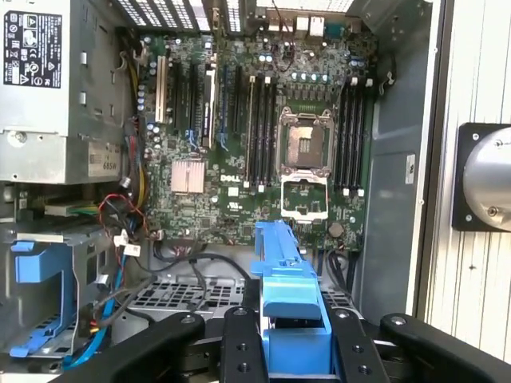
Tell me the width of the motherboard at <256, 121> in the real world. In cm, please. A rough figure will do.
31
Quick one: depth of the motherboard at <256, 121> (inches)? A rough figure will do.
17
